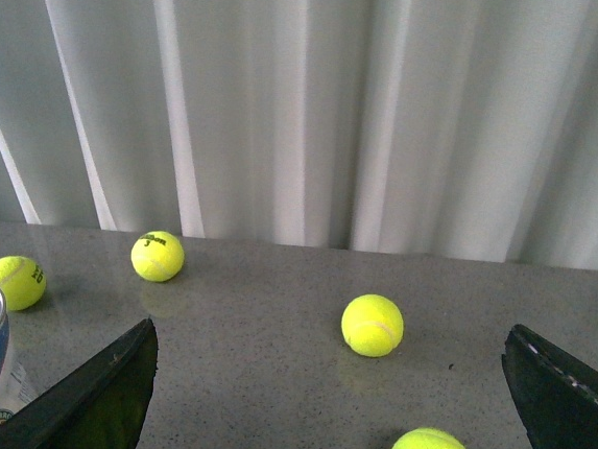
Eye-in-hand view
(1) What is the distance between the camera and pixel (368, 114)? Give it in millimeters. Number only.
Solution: 575
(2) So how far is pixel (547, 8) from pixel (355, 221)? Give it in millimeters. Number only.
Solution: 356
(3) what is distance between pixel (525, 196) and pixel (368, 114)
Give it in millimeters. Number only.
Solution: 255
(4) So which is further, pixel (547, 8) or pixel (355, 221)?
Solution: pixel (355, 221)
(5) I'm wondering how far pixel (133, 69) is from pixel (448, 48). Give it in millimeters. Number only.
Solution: 427
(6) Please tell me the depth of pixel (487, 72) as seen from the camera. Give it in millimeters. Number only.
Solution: 542
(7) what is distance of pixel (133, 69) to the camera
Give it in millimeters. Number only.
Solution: 593
